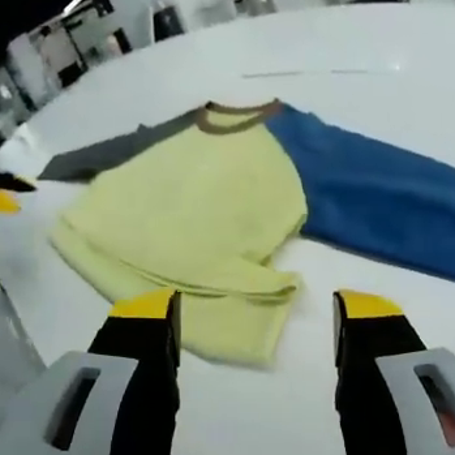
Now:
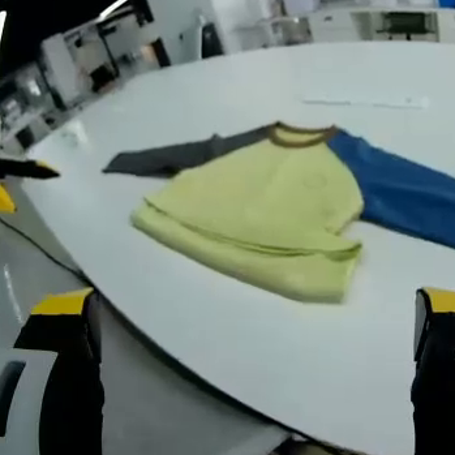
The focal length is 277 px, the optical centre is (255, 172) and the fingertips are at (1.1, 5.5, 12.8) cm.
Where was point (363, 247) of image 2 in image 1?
[302, 285]
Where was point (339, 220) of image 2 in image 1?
[270, 240]
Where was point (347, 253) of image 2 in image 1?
[275, 297]
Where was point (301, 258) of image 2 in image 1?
[213, 301]
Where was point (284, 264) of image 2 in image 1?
[193, 307]
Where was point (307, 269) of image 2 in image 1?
[216, 319]
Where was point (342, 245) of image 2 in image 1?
[266, 286]
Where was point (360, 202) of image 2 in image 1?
[303, 209]
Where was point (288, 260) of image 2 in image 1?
[198, 302]
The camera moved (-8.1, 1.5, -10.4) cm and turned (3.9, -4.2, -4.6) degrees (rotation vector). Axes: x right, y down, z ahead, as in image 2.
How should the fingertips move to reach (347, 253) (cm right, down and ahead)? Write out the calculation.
Same point in image 1: (275, 297)
Lens distortion: large, but it has little effect on this depth
Corrected for the turn = (275, 297) rotated by (-3.9, 4.2, 4.6) degrees = (285, 324)
Disparity in y = 324 − 253 = 71 px
Pixels from centre = 324 − 172 = 152 px
Depth = (focal length × move down − pixels from centre × move ahead) / disparity = (277 × 1.5 − 152 × (-10.4)) / 71 = (415.5 − (-1580.8)) / 71 = 1996.3 / 71 = 28.1 cm
Right of the camera ≈ 10.0 cm
Down from the camera ≈ 8.9 cm
From the fingertips = (right, down, depth) − fingertips = (10.0, 8.9, 28.1) − (1.1, 5.5, 12.8) = (8.9, 3.4, 15.3) cm
Between the fingers? no
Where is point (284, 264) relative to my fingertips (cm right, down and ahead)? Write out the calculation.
Same point in image 1: (193, 307)
Lens distortion: too large to triangulate
Depth ≈ 30.0 cm
Right of the camera ≈ 3.3 cm
Down from the camera ≈ 10.3 cm
From the fingertips = (right, down, depth) − fingertips = (3.3, 10.3, 30.0) − (1.1, 5.5, 12.8) = (2.2, 4.8, 17.2) cm
Between the fingers? no
